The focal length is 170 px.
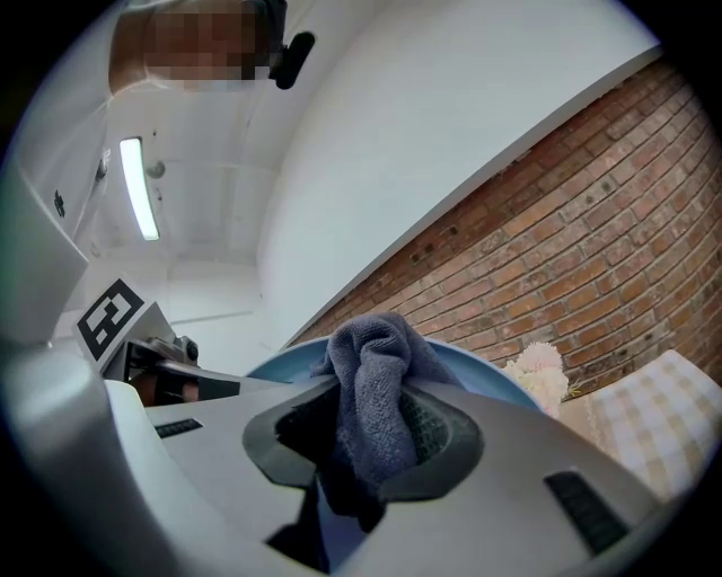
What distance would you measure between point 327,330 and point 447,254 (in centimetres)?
109.9

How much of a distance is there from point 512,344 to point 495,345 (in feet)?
0.201

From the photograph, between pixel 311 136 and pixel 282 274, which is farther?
pixel 282 274

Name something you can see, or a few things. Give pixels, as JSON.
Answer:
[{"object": "ceiling strip light", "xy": [138, 187]}]

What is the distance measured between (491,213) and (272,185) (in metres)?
2.271

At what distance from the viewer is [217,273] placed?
2.197m

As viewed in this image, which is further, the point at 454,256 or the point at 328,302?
the point at 328,302

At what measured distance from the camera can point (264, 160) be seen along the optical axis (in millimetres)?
1447

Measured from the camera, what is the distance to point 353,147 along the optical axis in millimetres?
713

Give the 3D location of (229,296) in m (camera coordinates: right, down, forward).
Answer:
(-2.011, 0.127, 2.206)

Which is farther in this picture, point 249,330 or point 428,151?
point 249,330

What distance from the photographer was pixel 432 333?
70.3 centimetres

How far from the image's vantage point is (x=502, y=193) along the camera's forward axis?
0.445m

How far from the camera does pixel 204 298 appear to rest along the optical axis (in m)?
1.967

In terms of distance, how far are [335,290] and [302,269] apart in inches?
17.55

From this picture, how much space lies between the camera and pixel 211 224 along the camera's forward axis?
71.58 inches

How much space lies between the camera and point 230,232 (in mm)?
2101

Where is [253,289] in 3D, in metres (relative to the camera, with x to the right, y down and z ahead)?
(-1.758, 0.008, 2.483)
